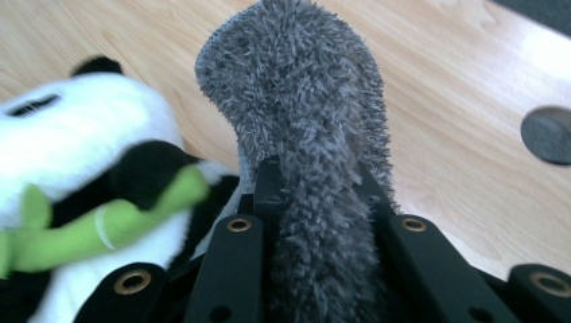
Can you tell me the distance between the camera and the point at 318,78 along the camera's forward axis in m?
0.09

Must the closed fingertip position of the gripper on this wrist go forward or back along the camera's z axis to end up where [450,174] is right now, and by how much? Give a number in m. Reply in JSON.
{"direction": "forward", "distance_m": 0.108}

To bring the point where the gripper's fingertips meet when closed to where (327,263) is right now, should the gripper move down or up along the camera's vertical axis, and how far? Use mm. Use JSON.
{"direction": "down", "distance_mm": 18}

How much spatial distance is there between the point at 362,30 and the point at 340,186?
23.6cm

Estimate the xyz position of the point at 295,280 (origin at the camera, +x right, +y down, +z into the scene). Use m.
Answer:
(0.003, 0.029, 0.070)

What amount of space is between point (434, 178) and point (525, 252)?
75 mm

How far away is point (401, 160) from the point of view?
22.8 centimetres

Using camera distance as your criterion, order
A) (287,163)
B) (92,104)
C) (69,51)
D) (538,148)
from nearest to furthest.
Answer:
(287,163)
(92,104)
(538,148)
(69,51)

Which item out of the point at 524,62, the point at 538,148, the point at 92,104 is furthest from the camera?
the point at 524,62

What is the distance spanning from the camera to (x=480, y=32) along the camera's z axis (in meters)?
0.25

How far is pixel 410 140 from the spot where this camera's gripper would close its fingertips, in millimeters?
152

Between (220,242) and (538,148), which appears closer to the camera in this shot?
(220,242)

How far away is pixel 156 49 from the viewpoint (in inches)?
11.42

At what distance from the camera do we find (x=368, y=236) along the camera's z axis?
0.07 metres

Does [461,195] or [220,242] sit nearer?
[220,242]

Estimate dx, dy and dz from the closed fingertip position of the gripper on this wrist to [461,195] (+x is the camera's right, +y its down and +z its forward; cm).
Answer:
(12.1, 1.9, 10.2)

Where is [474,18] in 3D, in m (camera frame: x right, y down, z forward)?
(0.169, -0.128, 0.259)

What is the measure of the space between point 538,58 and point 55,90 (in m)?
0.35

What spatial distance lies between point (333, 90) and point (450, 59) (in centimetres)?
21.4

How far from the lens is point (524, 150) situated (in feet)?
0.72

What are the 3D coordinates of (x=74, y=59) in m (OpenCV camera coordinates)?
(-0.216, -0.104, 0.298)

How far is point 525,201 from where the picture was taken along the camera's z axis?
0.685ft

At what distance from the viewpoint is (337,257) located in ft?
0.23

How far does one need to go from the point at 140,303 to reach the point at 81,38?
354mm

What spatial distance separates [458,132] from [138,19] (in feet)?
1.07

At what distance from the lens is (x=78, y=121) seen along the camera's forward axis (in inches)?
6.15
